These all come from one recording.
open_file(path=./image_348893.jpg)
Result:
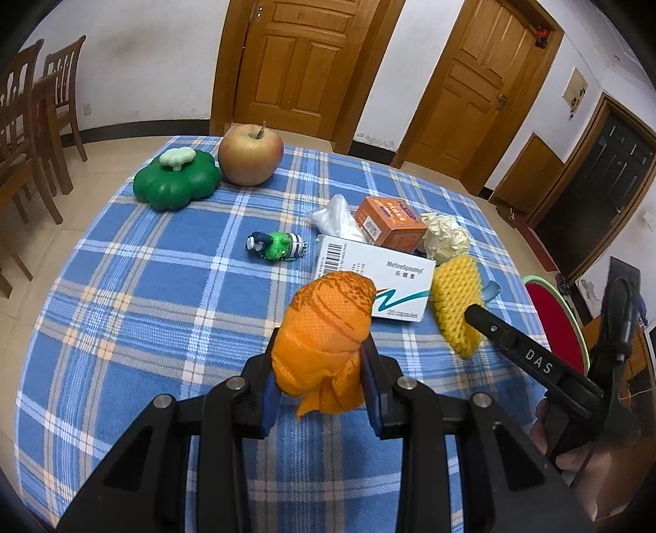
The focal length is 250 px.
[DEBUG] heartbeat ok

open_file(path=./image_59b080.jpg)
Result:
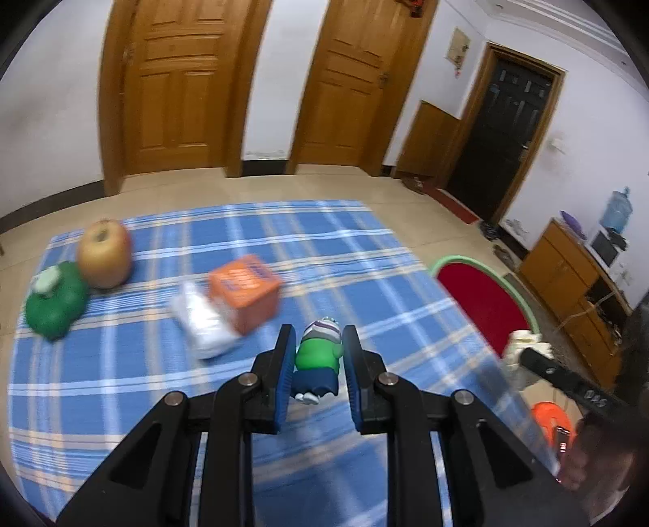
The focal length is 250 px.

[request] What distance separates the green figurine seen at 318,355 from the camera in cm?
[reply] Around 10.1 cm.
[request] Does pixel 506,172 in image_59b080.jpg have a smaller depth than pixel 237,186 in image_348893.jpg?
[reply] No.
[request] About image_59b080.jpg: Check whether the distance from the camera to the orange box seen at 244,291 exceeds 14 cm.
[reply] Yes.
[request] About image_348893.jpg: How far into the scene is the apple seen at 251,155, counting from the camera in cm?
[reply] Around 21.4 cm.
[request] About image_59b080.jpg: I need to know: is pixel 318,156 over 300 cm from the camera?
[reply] No.
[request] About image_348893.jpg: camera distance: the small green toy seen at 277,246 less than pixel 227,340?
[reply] No.
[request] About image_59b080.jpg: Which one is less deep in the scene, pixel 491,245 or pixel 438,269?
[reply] Pixel 438,269.
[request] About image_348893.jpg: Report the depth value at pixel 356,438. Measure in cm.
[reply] Around 12.6 cm.
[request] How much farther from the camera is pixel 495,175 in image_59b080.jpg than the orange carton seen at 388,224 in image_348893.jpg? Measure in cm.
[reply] 183.8 cm.
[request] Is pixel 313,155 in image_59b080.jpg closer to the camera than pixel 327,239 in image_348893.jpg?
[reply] No.
